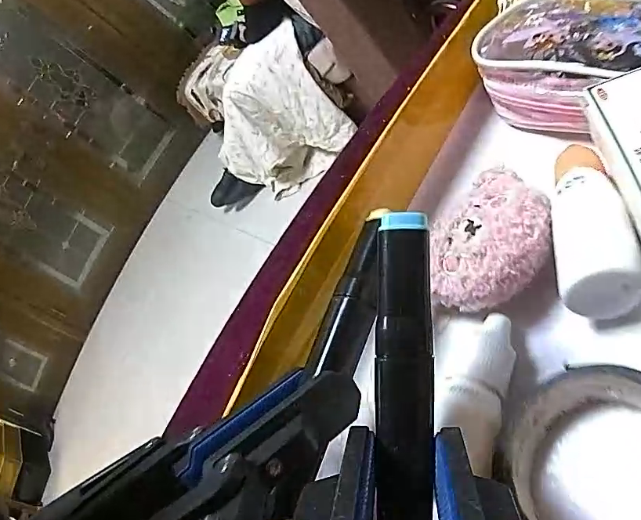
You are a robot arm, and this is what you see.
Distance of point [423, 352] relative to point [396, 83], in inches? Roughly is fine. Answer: 8 in.
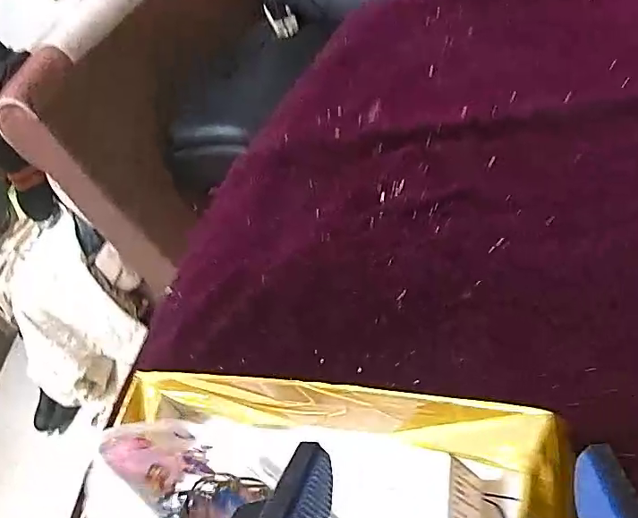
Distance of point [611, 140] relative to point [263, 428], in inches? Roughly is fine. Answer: 9 in.
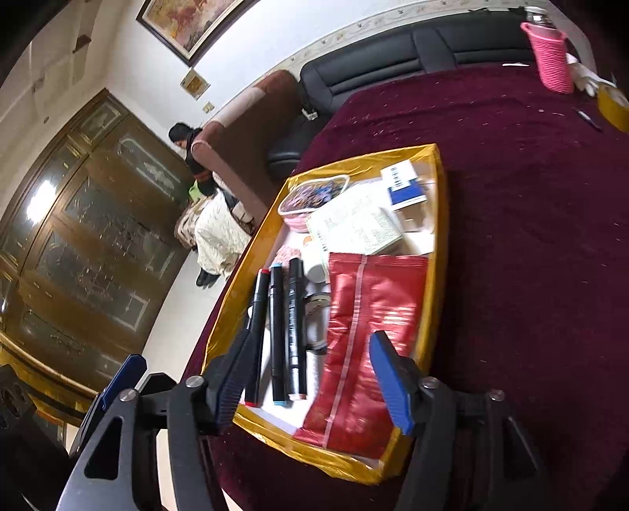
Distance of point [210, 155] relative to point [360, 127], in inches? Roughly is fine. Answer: 40 in.
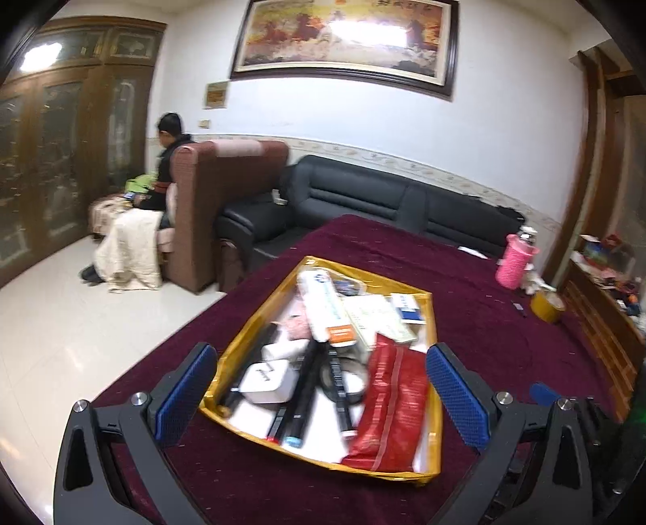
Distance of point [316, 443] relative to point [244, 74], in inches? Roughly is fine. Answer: 97 in.
